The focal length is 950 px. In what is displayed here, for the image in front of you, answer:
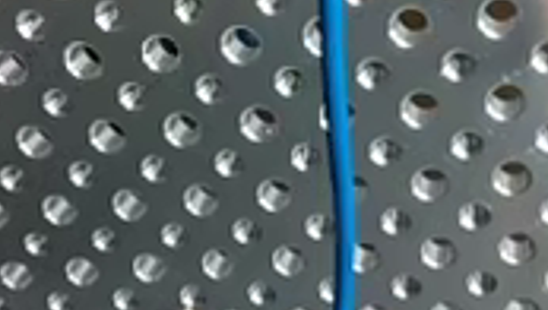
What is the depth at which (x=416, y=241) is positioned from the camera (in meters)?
0.242

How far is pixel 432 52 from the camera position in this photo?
0.218 metres

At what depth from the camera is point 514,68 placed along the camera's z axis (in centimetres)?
21.6

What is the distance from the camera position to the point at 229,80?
233mm

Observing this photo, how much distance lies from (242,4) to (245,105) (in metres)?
0.025

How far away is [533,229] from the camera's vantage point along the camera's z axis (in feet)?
0.763

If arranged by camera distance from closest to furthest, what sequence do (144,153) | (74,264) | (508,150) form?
(508,150)
(144,153)
(74,264)

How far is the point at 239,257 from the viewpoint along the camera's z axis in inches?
10.07

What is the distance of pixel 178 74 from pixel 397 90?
0.053 meters

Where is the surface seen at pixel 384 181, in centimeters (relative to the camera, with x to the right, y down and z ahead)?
(2.8, 0.7, 23.6)

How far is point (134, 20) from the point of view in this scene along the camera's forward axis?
231mm

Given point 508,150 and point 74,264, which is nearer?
point 508,150

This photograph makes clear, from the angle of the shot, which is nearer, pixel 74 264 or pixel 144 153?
pixel 144 153

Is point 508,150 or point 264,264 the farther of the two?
point 264,264

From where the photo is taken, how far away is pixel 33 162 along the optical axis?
0.256 m

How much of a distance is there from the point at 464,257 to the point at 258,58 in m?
0.073

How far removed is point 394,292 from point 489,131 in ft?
0.176

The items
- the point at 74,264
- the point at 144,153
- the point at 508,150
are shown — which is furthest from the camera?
the point at 74,264

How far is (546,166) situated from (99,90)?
111mm

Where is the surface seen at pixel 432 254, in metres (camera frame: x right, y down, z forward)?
(0.041, 0.026, 0.246)

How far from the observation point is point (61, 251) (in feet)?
0.878

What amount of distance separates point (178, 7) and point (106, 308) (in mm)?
94

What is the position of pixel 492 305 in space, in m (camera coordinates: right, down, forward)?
(0.058, 0.039, 0.246)
